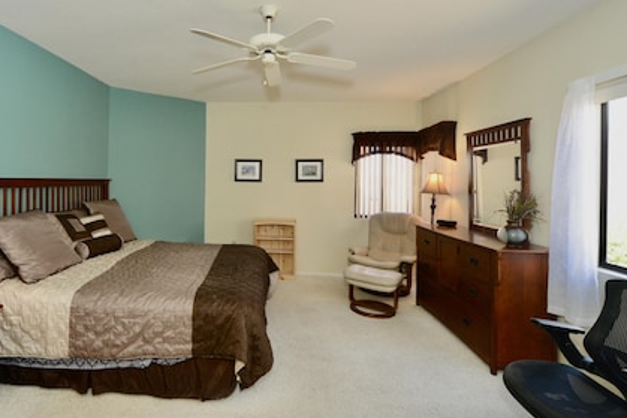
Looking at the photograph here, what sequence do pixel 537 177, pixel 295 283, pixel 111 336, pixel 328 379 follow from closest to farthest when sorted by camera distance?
pixel 111 336, pixel 328 379, pixel 537 177, pixel 295 283

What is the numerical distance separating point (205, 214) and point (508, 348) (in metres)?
3.74

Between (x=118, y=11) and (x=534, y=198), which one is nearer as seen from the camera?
(x=118, y=11)

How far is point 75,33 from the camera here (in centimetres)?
238

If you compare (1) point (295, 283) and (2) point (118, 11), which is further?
(1) point (295, 283)

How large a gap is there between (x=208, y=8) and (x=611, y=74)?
2.56 metres

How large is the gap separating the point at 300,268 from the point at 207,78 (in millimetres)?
2971

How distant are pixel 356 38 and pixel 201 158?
292 cm

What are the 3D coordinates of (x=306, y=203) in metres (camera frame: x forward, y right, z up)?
(5.11, -0.18, 0.12)

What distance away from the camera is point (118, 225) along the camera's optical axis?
338 cm

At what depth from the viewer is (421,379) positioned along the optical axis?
270 centimetres

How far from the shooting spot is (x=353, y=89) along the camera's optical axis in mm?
4300

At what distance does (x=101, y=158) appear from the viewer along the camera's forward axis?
3.83 meters

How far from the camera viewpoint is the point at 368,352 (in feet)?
9.84

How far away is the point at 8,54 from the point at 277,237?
12.0ft

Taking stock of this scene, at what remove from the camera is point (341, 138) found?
16.6 feet

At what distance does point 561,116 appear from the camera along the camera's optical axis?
269 centimetres

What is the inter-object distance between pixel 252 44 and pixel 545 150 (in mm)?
2415

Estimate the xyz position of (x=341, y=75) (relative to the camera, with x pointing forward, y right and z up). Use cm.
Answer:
(374, 26, 148)

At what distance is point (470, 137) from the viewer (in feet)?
13.0

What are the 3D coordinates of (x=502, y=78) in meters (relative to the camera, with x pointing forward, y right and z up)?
(3.49, 1.69, 1.25)

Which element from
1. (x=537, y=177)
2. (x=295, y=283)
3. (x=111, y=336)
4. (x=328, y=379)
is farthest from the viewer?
(x=295, y=283)
